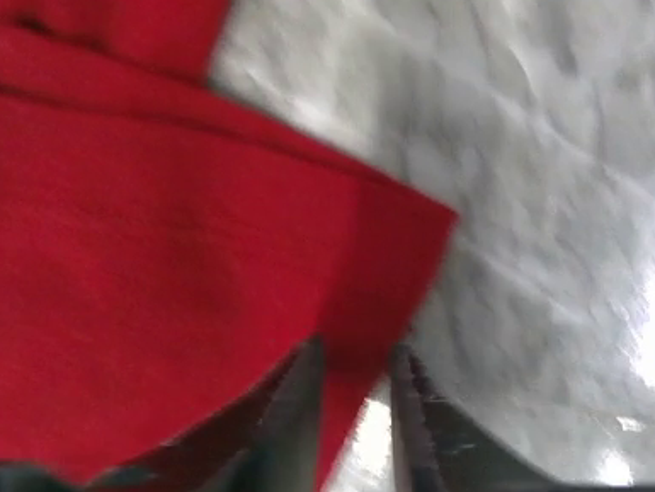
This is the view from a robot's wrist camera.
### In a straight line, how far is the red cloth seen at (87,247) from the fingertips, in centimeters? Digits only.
6.3

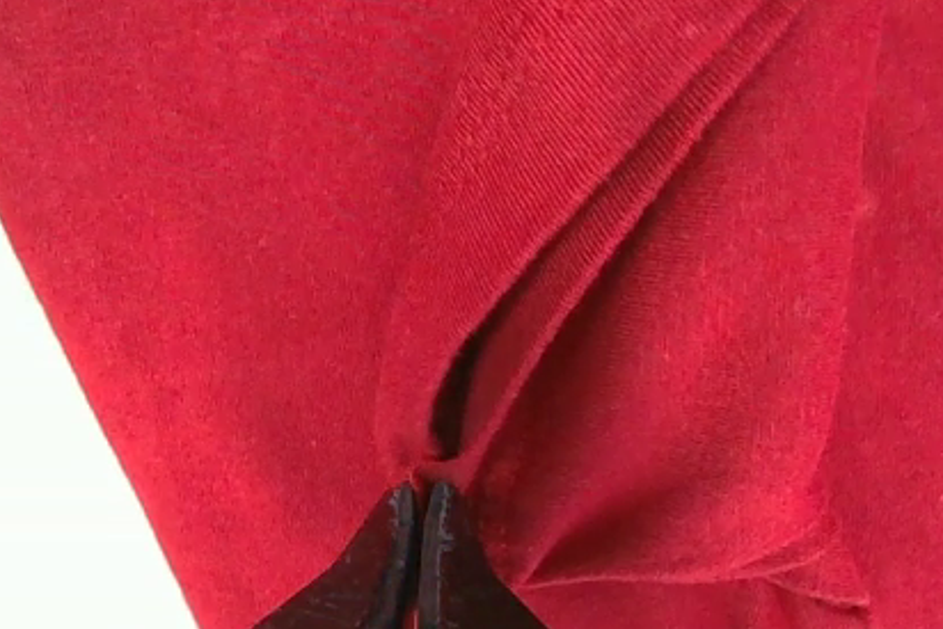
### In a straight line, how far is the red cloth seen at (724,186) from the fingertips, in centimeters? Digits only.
6.9

